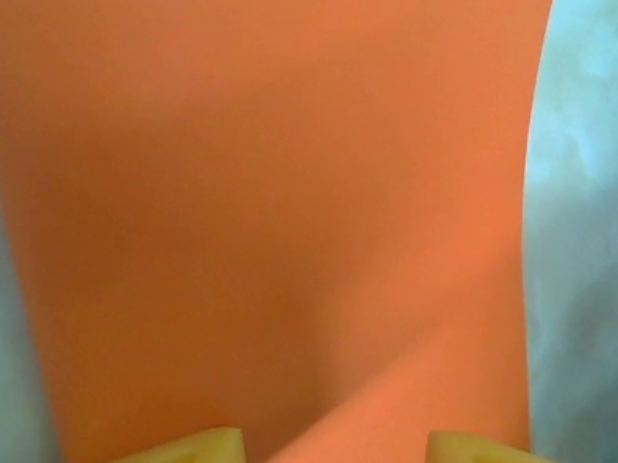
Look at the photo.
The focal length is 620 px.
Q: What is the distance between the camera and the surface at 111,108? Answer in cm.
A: 7.2
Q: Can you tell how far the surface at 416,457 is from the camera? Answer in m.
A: 0.118
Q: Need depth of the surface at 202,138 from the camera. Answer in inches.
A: 3.1
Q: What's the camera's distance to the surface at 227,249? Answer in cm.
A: 8.4
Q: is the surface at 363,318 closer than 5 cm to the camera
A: No.
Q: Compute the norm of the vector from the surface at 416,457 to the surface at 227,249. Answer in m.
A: 0.062
